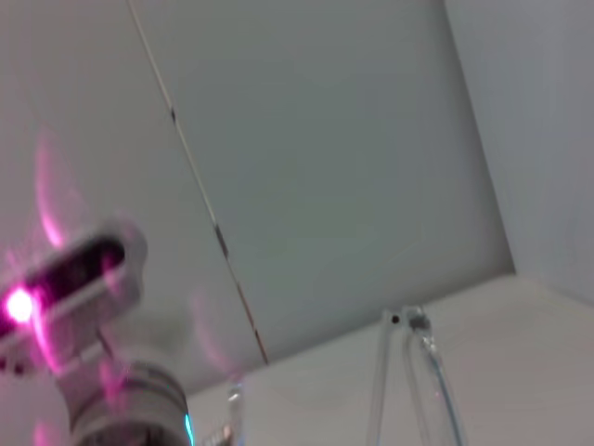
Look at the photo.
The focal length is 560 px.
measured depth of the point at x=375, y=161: 69.1 cm.
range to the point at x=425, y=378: 58.7 cm.
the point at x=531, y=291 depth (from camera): 70.3 cm.
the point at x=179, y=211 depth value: 65.3 cm.
